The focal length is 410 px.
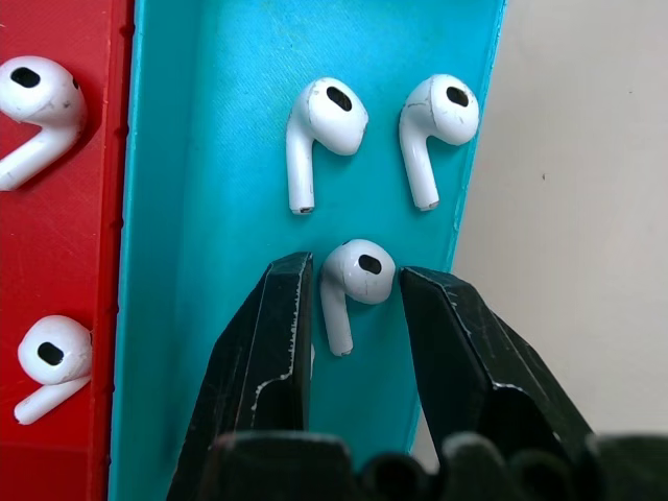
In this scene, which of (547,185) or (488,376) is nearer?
(488,376)

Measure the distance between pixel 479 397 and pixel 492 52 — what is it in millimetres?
83

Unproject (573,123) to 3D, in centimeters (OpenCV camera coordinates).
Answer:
(6.5, -3.4, 10.8)

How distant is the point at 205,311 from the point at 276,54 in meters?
0.063

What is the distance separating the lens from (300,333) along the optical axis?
6.6cm

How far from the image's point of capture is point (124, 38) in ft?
0.233

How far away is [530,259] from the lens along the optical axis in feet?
0.373

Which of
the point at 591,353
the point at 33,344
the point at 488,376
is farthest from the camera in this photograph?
the point at 591,353

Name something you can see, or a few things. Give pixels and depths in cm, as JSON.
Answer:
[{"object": "blue tray", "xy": [209, 158], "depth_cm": 9.6}]

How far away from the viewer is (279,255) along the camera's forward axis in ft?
0.329

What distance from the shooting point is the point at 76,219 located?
0.313ft

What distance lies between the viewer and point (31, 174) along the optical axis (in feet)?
0.299

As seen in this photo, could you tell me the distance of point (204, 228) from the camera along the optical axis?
0.098 m

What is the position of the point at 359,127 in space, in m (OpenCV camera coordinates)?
(0.007, -0.028, 0.093)

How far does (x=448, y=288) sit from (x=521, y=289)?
49 mm

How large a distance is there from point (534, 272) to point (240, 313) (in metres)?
0.085

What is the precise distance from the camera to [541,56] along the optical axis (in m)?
0.104

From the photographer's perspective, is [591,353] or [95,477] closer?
[95,477]
